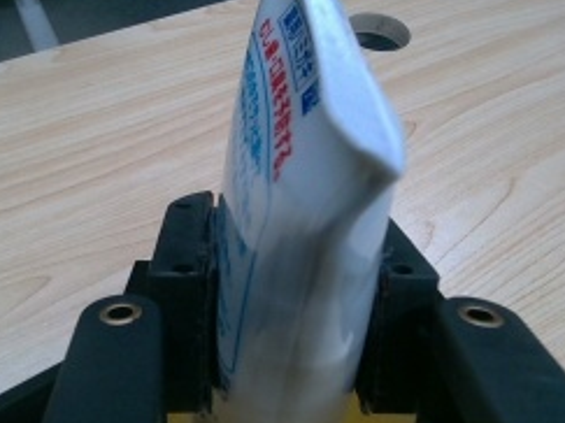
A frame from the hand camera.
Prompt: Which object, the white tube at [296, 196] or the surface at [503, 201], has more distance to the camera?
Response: The surface at [503, 201].

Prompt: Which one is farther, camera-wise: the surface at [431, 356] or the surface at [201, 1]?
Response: The surface at [201, 1].

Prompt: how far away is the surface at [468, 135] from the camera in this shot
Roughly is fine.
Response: Roughly 13 inches.

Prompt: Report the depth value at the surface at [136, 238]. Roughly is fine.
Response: Roughly 10 inches.

